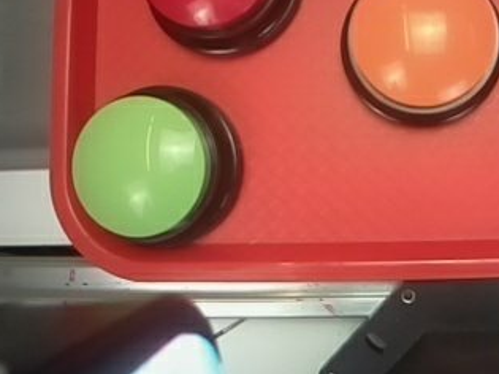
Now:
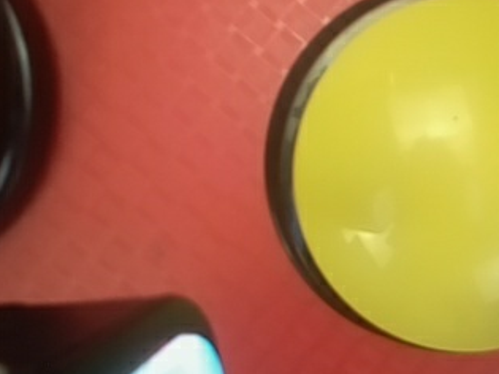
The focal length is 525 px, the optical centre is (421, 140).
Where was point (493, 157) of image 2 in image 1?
out of view
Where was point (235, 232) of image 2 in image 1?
out of view
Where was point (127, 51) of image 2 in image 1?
out of view
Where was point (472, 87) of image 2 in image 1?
out of view
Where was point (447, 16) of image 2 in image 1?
out of view
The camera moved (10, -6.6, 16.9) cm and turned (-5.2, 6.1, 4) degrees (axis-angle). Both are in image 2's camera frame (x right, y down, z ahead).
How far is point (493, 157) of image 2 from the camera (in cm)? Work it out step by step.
Match in image 1: out of view, so can't triangulate
Depth ≈ 10.3 cm
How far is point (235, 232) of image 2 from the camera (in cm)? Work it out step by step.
Match in image 1: out of view, so can't triangulate
Depth ≈ 13.1 cm
